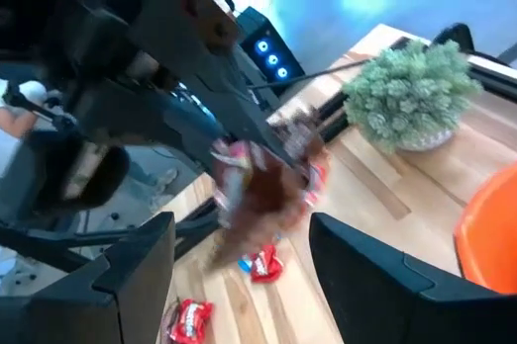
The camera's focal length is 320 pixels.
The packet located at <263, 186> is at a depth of 10.8 centimeters.
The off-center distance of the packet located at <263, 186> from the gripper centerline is 0.4 centimeters right.
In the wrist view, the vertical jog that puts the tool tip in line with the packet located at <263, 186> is 1.5 centimeters up.
